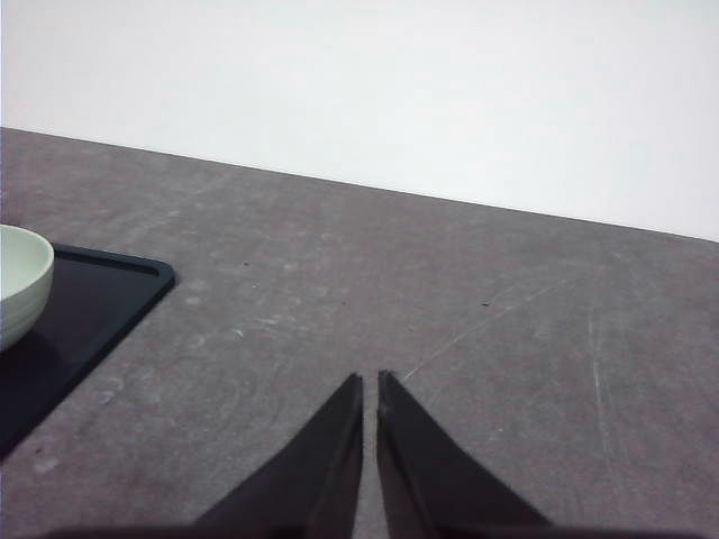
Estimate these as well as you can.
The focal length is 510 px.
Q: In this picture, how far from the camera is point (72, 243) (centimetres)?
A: 47.0
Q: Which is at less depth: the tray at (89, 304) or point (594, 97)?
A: tray at (89, 304)
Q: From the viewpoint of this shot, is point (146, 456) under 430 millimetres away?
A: Yes.
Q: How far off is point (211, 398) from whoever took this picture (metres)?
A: 0.319
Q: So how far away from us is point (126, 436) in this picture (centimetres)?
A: 28.4
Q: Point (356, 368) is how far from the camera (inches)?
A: 14.3
